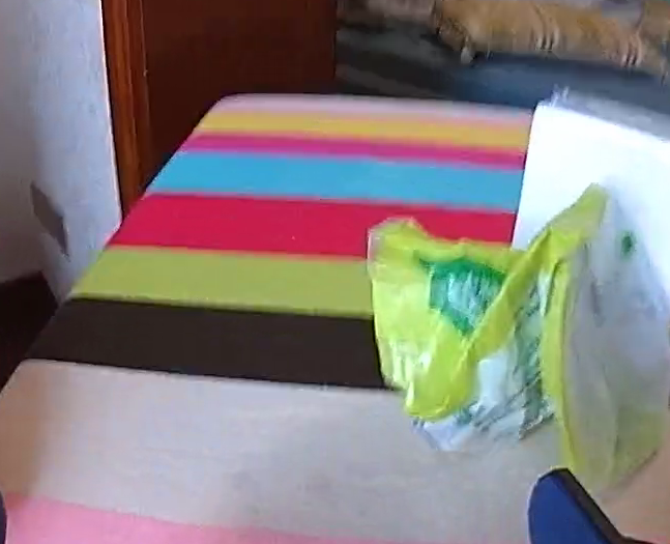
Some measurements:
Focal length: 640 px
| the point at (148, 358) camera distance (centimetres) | 22.8 |
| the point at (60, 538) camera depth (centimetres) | 15.6 |
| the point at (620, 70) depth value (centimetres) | 138.0 |
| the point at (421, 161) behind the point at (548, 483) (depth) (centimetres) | 30.3 |
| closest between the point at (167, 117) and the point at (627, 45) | point at (167, 117) |
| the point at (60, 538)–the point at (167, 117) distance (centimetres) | 56.6 |
